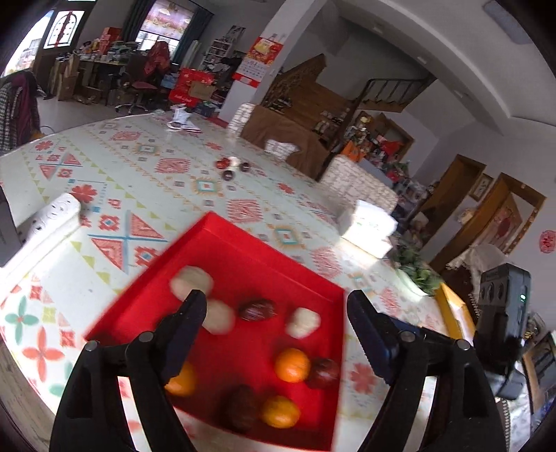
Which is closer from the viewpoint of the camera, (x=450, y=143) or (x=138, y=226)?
(x=138, y=226)

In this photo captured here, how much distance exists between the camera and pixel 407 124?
3.732 meters

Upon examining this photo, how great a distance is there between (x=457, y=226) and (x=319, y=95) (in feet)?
11.404

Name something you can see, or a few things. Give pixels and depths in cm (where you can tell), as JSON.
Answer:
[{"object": "red tray", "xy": [243, 240], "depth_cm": 29.8}, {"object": "green plant", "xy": [415, 264], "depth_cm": 52.1}, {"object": "white box", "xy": [370, 226], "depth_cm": 50.4}, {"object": "white power strip", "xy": [52, 216]}]

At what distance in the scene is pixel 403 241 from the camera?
60.1 centimetres

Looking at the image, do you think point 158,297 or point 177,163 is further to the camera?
point 177,163

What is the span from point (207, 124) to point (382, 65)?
16.901 feet

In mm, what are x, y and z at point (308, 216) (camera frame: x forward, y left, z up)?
(514, -76, 44)

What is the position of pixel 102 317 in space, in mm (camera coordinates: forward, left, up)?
(120, 141, -67)

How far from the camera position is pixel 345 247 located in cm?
49.0

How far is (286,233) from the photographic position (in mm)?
406

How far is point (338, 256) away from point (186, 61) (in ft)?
23.193

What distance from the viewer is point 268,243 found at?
0.358 m

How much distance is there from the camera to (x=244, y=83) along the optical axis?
2.075m

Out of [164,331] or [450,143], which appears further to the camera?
[450,143]

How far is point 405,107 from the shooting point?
3.543 m

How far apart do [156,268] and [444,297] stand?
0.793m

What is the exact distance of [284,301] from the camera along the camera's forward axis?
0.906 feet
